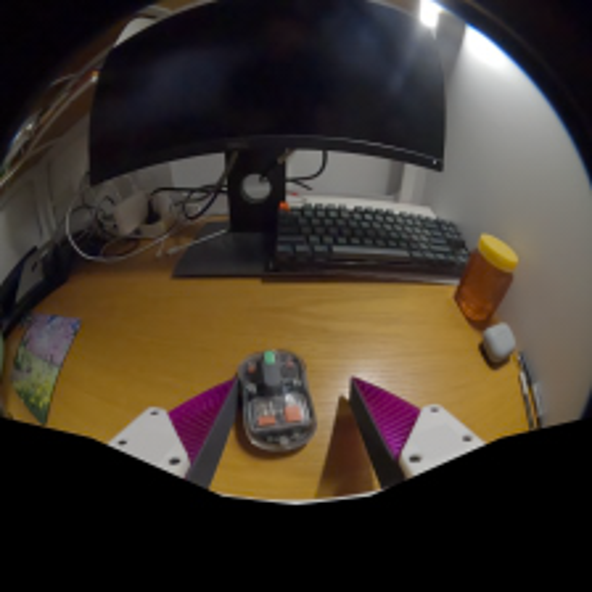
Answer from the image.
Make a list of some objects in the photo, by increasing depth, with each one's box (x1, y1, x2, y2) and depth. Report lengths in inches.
- black keyboard: [275, 204, 468, 280]; 12.2 in
- white power adapter: [114, 193, 148, 235]; 15.3 in

